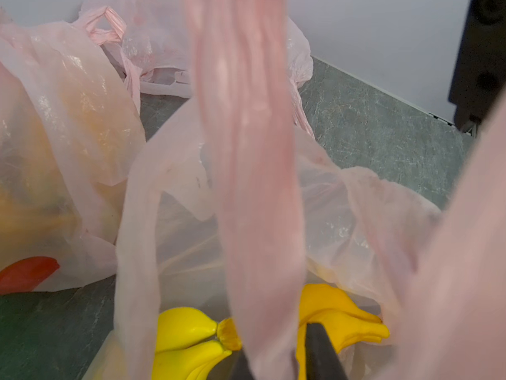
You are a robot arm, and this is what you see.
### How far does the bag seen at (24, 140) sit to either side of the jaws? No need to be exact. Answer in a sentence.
Measured left/right from the fingertips, the bag seen at (24, 140) sits 198 mm to the left.

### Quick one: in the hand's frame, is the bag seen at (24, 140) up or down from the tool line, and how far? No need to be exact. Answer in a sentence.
In the wrist camera image, the vertical offset of the bag seen at (24, 140) from the gripper's pointing line is 17 mm up.

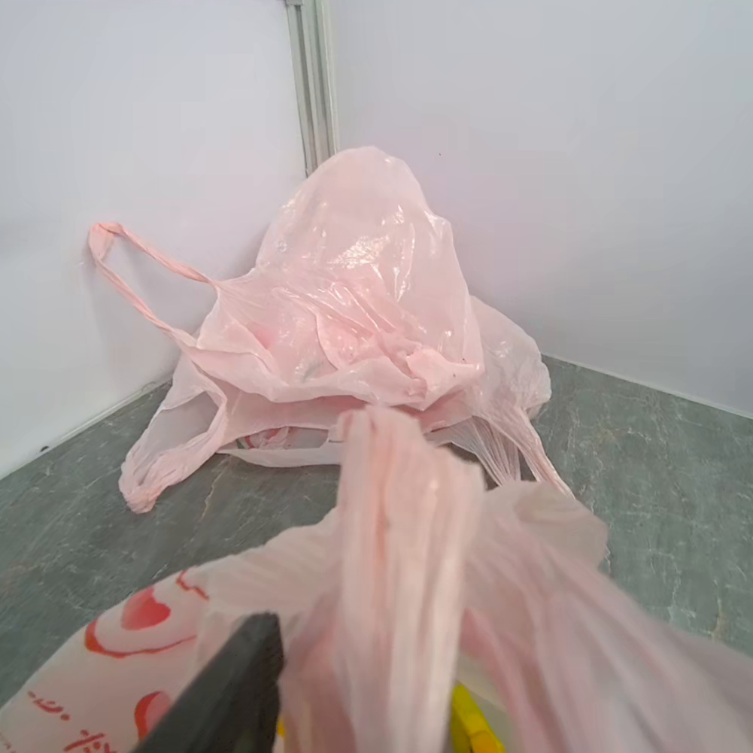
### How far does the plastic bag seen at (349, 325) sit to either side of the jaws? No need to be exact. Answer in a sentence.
Measured left/right from the fingertips, the plastic bag seen at (349, 325) sits 82 mm to the left.

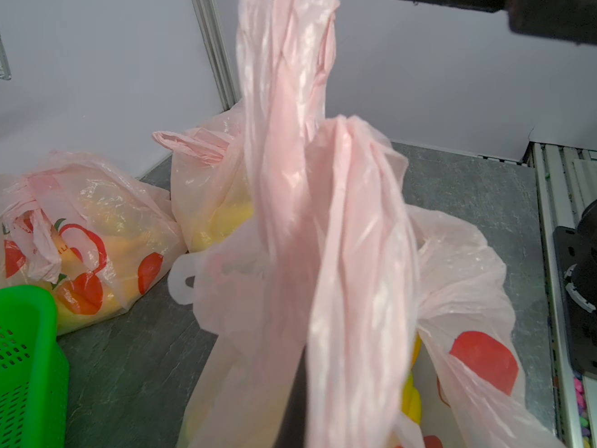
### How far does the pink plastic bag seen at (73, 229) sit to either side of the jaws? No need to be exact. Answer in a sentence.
Measured left/right from the fingertips, the pink plastic bag seen at (73, 229) sits 289 mm to the left.

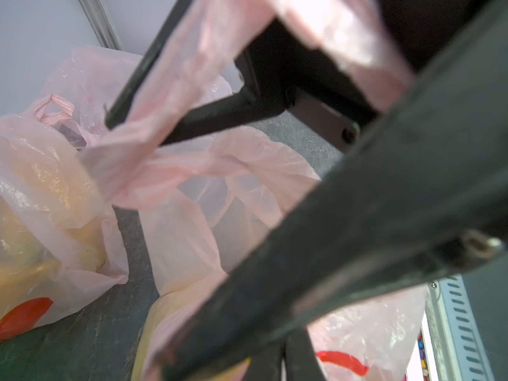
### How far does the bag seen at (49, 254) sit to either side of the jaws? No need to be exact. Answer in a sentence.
Measured left/right from the fingertips, the bag seen at (49, 254) sits 242 mm to the left.

